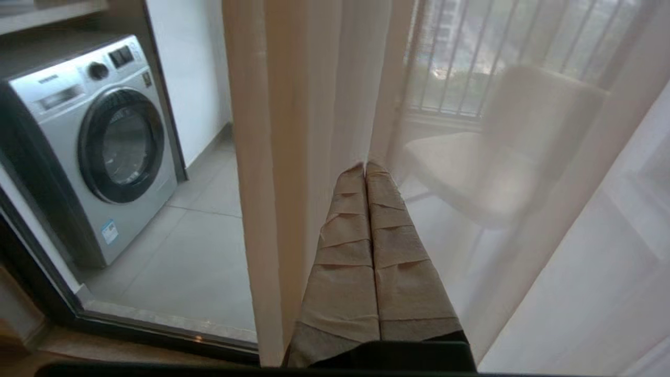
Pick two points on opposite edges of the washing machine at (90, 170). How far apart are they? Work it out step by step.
True size ≈ 88.1 cm
Edges: (58, 37), (112, 260)
Size in pixels = √((112 − 58)² + (260 − 37)²) = 229 px
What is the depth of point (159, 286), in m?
1.37
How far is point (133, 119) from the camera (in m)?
1.38
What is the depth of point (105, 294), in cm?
132.9
